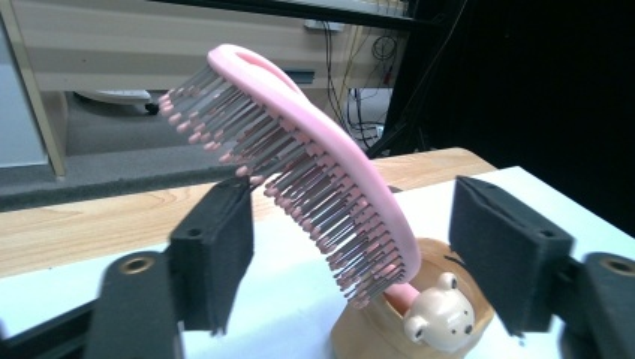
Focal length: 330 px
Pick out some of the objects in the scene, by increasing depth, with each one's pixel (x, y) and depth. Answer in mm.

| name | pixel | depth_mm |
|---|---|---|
| wooden cup | [375, 331] | 174 |
| white power strip | [312, 24] | 1323 |
| black cable | [379, 44] | 1538 |
| black cable | [330, 90] | 1555 |

